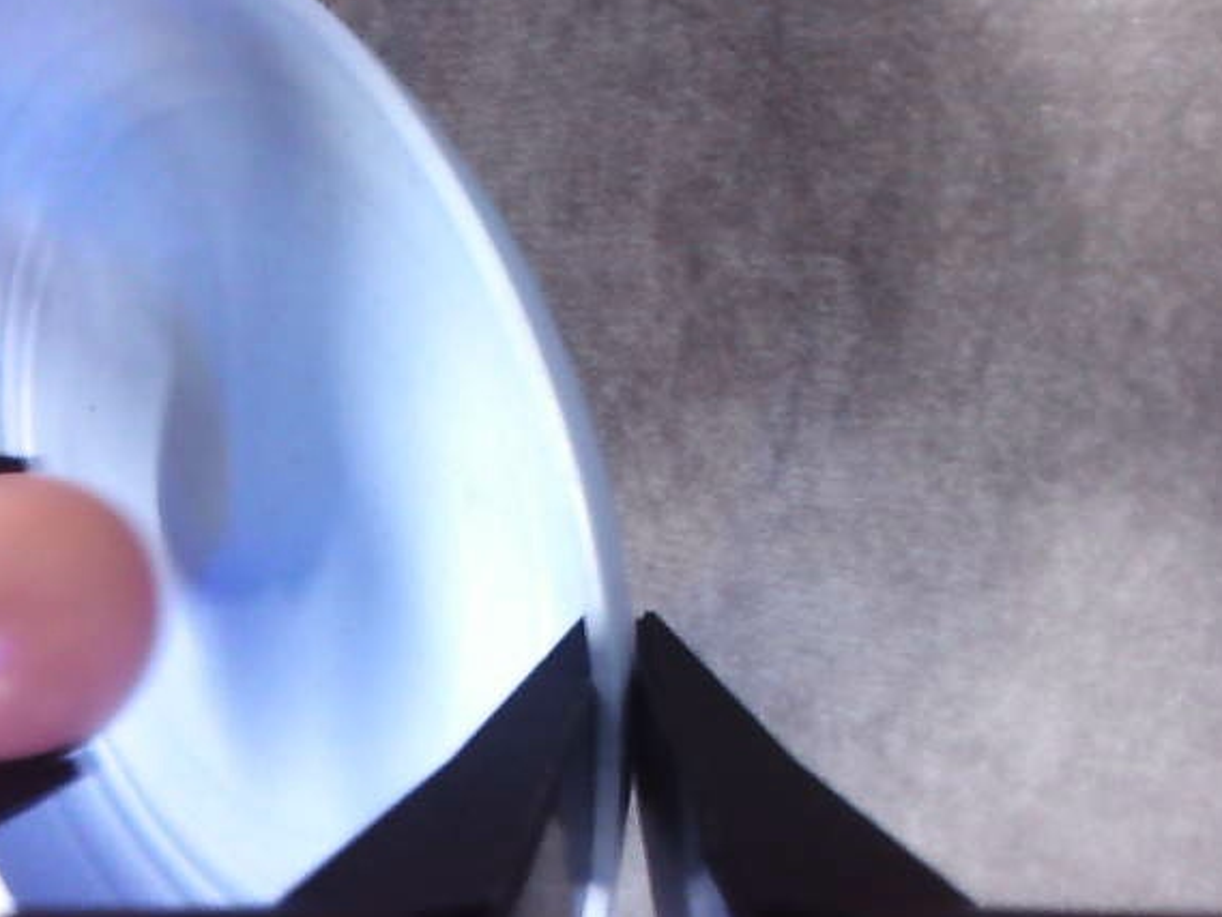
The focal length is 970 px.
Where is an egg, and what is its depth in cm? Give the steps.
Location: (31, 583)
Edge pixels: (33, 475), (33, 754)
Span in pixels = 754 - 475 = 279 px
Actual span ≈ 4.8 cm
Depth = focal length * actual span / span in pixels = 970 * 4.8 / 279 = 16.7 cm
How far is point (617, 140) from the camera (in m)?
0.200
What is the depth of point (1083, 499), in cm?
15.2
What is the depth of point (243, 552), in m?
0.179
